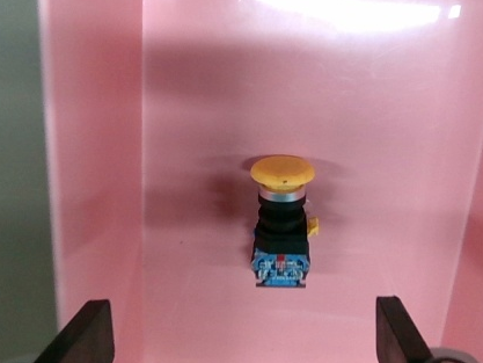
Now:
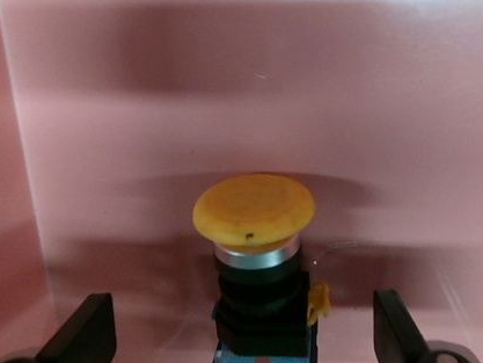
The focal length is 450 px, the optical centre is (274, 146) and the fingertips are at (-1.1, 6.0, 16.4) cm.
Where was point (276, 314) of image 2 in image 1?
[291, 230]
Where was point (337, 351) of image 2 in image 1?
[319, 266]
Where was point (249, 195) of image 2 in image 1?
[281, 163]
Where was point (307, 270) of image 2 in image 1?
[305, 212]
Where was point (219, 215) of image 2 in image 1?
[267, 172]
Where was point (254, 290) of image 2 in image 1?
[281, 214]
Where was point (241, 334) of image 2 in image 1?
[270, 241]
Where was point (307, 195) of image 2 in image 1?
[310, 166]
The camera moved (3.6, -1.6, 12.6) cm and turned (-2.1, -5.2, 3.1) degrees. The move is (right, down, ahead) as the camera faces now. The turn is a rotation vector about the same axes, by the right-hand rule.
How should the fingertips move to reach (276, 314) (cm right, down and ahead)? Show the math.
Same point in image 1: (291, 230)
Lens distortion: small
Without the rotation = (291, 230) rotated by (2.1, 5.2, -3.1) degrees = (336, 211)
Shift in y = 211 - 314 = -103 px
Pixels from centre = 211 - 146 = 65 px
Depth = (focal length · move down - pixels from centre · move ahead) / shift = (450 · (-1.6) - 65 · 12.6) / (-103) = (-720 - 819) / (-103) = -1539 / (-103) = 14.9 cm
Right of the camera = (x - centre x) · depth / focal length = (276 - 274) · 14.9 / 450 = 0.1 cm
Down from the camera = (y - centre y) · depth / focal length = (314 - 146) · 14.9 / 450 = 5.6 cm
From the fingertips = (right, down, depth) - fingertips = (0.1, 5.6, 14.9) - (-1.1, 6.0, 16.4) = (1.2, -0.4, -1.5) cm
Between the fingers? yes
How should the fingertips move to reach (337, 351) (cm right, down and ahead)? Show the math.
Same point in image 1: (319, 266)
Lens distortion: small
Without the rotation = (319, 266) rotated by (2.1, 5.2, -3.1) degrees = (366, 246)
Shift in y = 246 - 351 = -105 px
Pixels from centre = 246 - 146 = 100 px
Depth = (focal length · move down - pixels from centre · move ahead) / shift = (450 · (-1.6) - 100 · 12.6) / (-105) = (-720 - 1260) / (-105) = -1980 / (-105) = 18.9 cm
Right of the camera = (x - centre x) · depth / focal length = (337 - 274) · 18.9 / 450 = 2.6 cm
Down from the camera = (y - centre y) · depth / focal length = (351 - 146) · 18.9 / 450 = 8.6 cm
From the fingertips = (right, down, depth) - fingertips = (2.6, 8.6, 18.9) - (-1.1, 6.0, 16.4) = (3.7, 2.6, 2.5) cm
Between the fingers? no
